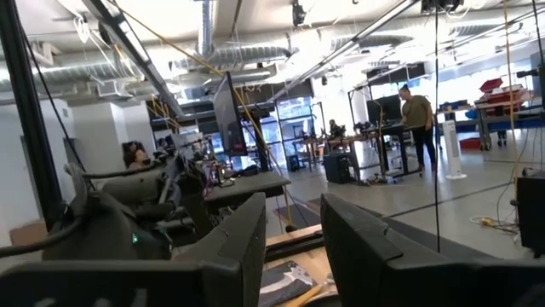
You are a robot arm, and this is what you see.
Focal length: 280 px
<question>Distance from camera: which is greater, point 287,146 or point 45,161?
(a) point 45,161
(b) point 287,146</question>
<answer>b</answer>
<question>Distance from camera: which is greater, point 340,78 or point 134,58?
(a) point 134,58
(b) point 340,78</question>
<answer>b</answer>
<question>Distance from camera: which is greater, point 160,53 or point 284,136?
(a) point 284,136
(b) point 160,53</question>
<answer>a</answer>
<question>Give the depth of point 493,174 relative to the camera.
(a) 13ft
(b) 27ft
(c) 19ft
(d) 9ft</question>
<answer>a</answer>
